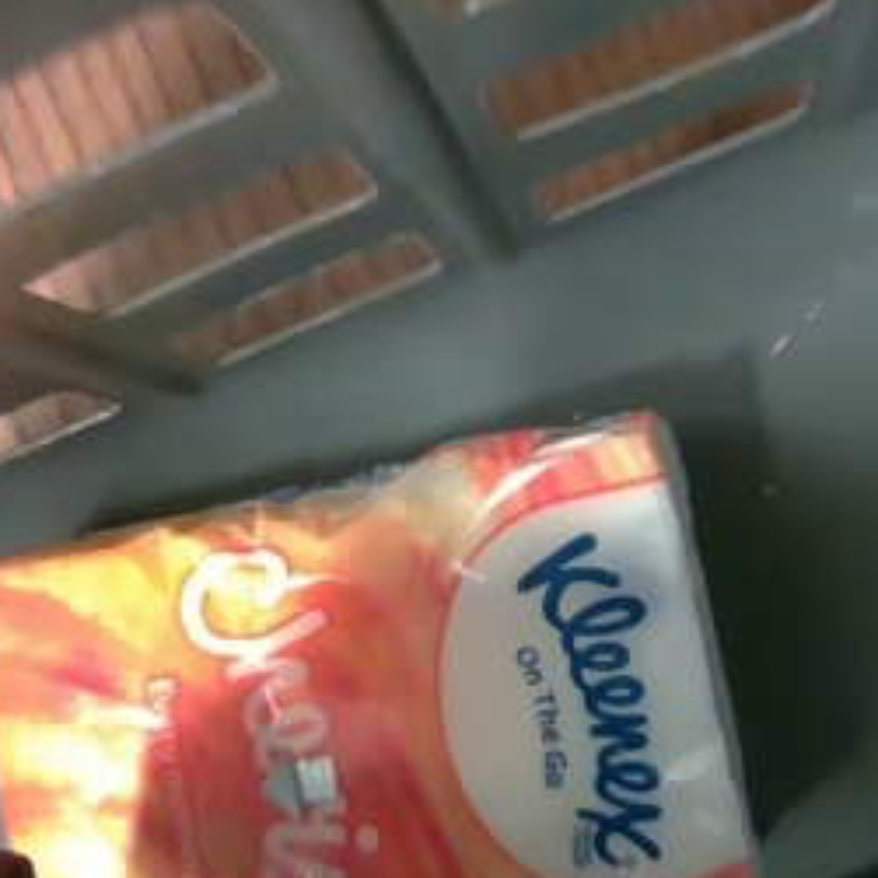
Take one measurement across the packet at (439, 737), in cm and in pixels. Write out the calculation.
Real span ≈ 7.0 cm
Edges: (8, 826), (718, 680)
Span in the image = √((718 − 8)² + (826 − 680)²) = 725 px
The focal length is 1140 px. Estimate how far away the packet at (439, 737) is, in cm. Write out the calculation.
Depth = focal length × real span ÷ span in the image = 1140 × 7.0 ÷ 725 = 11.0 cm
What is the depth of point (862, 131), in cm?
11.7
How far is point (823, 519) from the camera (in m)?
0.127
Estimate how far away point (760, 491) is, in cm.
12.7
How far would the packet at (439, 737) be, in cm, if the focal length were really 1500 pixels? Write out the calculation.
Depth = focal length × real span ÷ span in the image = 1500 × 7.0 ÷ 725 = 14.5 cm
